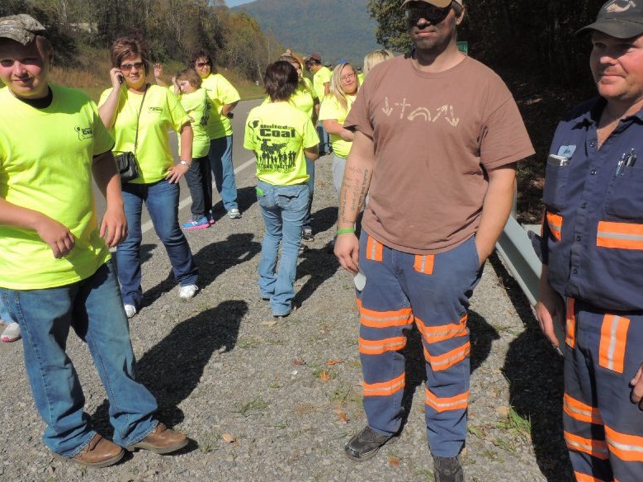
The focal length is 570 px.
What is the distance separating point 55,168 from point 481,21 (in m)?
32.3

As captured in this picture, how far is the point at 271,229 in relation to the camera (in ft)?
15.9

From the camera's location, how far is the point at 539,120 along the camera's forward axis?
1435 cm

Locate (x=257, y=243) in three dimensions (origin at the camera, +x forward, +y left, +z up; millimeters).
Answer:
(6646, 735, -24)

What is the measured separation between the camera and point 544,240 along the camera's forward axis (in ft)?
7.70

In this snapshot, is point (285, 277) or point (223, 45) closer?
point (285, 277)

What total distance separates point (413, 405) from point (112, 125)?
3.13m

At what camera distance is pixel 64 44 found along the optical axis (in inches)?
1594

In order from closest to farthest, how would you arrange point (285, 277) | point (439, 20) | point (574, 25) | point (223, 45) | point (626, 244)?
point (626, 244)
point (439, 20)
point (285, 277)
point (574, 25)
point (223, 45)

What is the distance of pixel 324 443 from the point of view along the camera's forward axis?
10.1 ft

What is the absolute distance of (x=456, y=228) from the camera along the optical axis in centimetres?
256

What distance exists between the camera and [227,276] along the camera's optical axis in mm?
5576

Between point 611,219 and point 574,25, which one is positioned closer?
point 611,219

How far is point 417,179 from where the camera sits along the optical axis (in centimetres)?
255

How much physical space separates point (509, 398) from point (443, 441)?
2.57 feet

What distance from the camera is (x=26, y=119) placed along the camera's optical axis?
8.21 feet

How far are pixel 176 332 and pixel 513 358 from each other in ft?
8.09

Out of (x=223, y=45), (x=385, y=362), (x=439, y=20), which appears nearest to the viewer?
(x=439, y=20)

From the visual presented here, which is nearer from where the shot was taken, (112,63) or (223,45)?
(112,63)

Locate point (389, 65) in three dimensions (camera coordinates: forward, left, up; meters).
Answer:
(2.69, -0.32, 0.82)

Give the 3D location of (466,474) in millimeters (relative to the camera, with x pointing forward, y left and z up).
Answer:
(2810, -712, -1147)

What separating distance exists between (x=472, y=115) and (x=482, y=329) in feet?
7.15

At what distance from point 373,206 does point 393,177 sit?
22 centimetres
